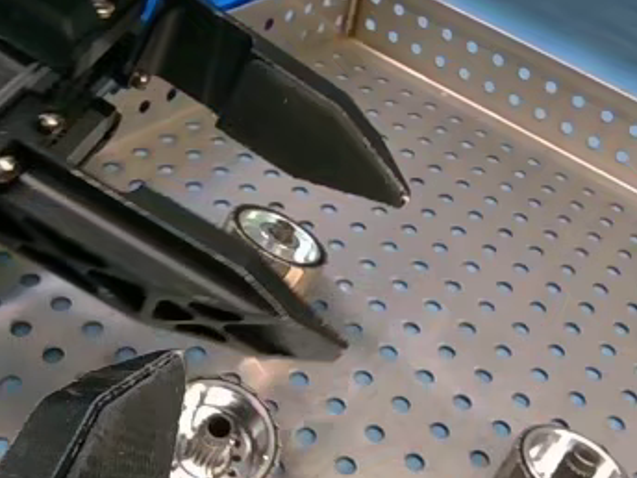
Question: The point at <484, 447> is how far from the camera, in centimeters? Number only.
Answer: 22.4

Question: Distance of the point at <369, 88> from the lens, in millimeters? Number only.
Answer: 375

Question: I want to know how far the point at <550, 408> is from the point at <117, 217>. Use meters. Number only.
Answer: 0.169

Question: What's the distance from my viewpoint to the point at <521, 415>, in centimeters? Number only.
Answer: 23.6

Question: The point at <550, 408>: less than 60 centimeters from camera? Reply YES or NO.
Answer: YES.

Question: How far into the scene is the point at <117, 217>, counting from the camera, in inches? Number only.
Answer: 5.3

